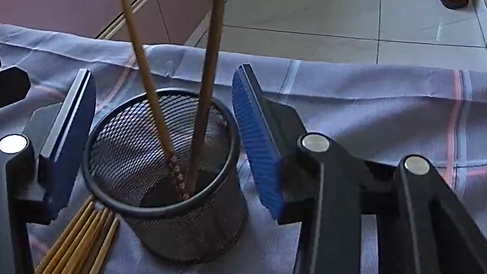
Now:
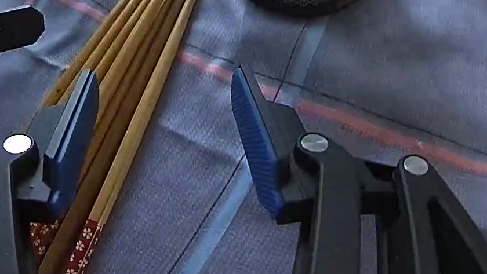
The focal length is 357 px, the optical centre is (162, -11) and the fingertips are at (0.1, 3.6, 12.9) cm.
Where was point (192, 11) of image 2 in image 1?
[107, 253]
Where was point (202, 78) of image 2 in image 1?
out of view
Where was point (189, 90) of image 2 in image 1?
out of view
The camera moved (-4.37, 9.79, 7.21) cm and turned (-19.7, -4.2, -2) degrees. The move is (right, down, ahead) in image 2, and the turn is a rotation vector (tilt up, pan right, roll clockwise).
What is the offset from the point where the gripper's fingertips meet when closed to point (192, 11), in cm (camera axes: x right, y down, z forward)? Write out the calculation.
Same point in image 1: (107, 253)
Lens distortion: too large to triangulate
Depth by eye: about 18.4 cm
Right of the camera = (x - centre x) * depth / focal length = (192 - 162) * 18.4 / 357 = 1.5 cm
Down from the camera = (y - centre y) * depth / focal length = (11 - (-11)) * 18.4 / 357 = 1.1 cm
Offset = (right, down, depth) - fingertips = (1.5, 1.1, 18.4) - (0.1, 3.6, 12.9) = (1.4, -2.5, 5.5) cm
Would the fingertips close on that exact spot? no
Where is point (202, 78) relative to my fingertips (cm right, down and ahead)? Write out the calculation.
Same point in image 1: out of view, so can't triangulate
Depth by eye: about 15.6 cm
Right of the camera = (x - centre x) * depth / focal length = (202 - 162) * 15.6 / 357 = 1.7 cm
Down from the camera = (y - centre y) * depth / focal length = (78 - (-11)) * 15.6 / 357 = 3.9 cm
Offset = (right, down, depth) - fingertips = (1.7, 3.9, 15.6) - (0.1, 3.6, 12.9) = (1.6, 0.3, 2.7) cm
Would the fingertips close on that exact spot? no
